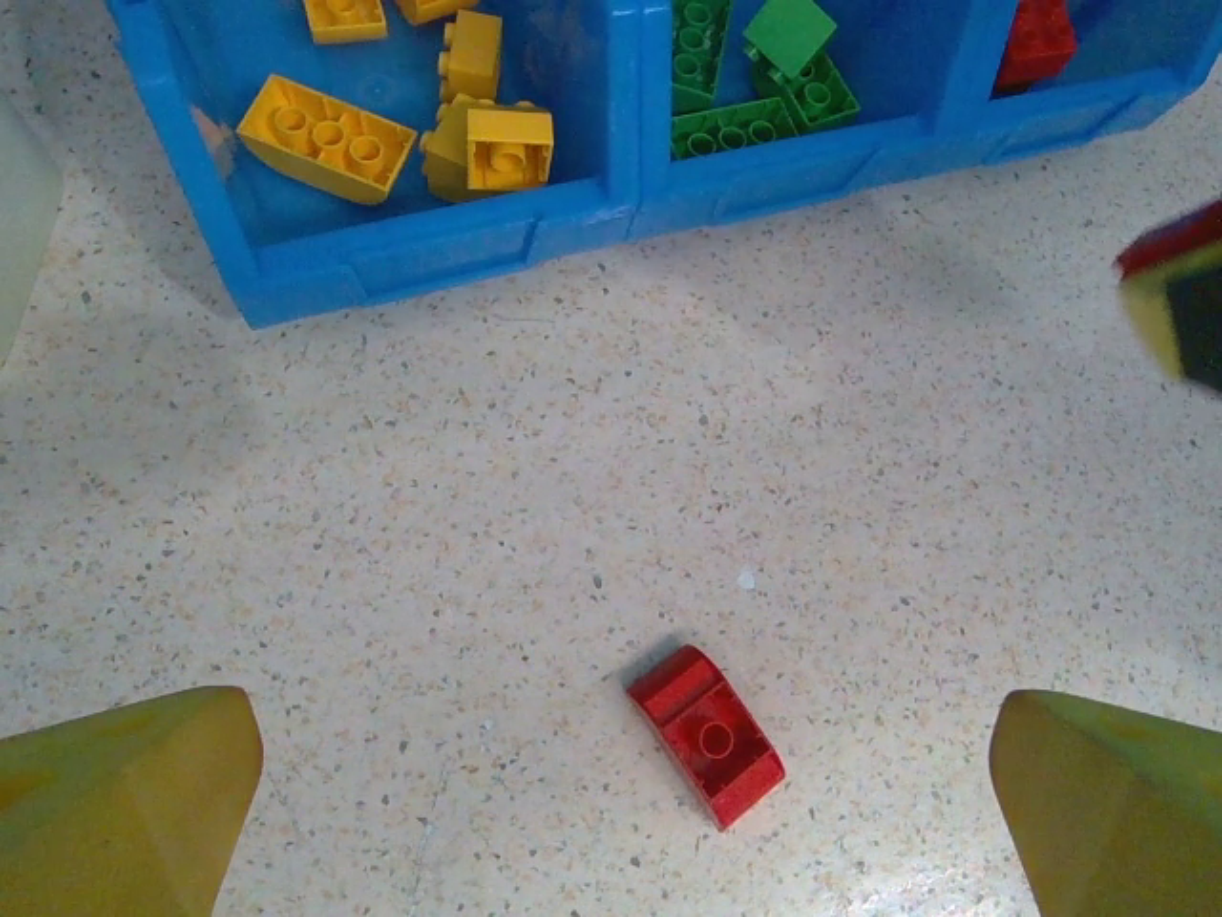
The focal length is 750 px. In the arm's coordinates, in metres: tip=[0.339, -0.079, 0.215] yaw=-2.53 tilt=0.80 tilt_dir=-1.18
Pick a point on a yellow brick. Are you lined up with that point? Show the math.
Yellow brick: at (316, 138)
Where the gripper would land if lowered vertically: (511, 701)
Gap right in the image: about -0.091 m
Gap up in the image: about 0.218 m
Image right, in the arm's axes = (cos(yaw), sin(yaw)) = (cos(-2.53), sin(-2.53)) = (-0.819, -0.574)
Image up, in the arm's axes = (-sin(yaw), cos(yaw)) = (0.574, -0.819)
Move = gap right * image right + gap up * image up = -0.091 * (-0.819, -0.574) + 0.218 * (0.574, -0.819) = (0.200, -0.126) m
Target = tip + move = (0.339, -0.079) + (0.200, -0.126) = (0.539, -0.205) m
Length of the move = sqrt(0.200^2 + (-0.126)^2) = 0.236 m
Lined up (within 0.02 m)? 0.236 >= 0.02, so no
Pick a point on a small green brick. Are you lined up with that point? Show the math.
Small green brick: at (753, 123)
Where the gripper would land if lowered vertically: (511, 701)
Gap right in the image: about 0.101 m
Gap up in the image: about 0.262 m
Image right, in the arm's axes = (cos(yaw), sin(yaw)) = (cos(-2.53), sin(-2.53)) = (-0.819, -0.574)
Image up, in the arm's axes = (-sin(yaw), cos(yaw)) = (0.574, -0.819)
Move = gap right * image right + gap up * image up = 0.101 * (-0.819, -0.574) + 0.262 * (0.574, -0.819) = (0.068, -0.273) m
Target = tip + move = (0.339, -0.079) + (0.068, -0.273) = (0.407, -0.352) m
Length of the move = sqrt(0.068^2 + (-0.273)^2) = 0.281 m
Lined up (within 0.02 m)? 0.281 >= 0.02, so no
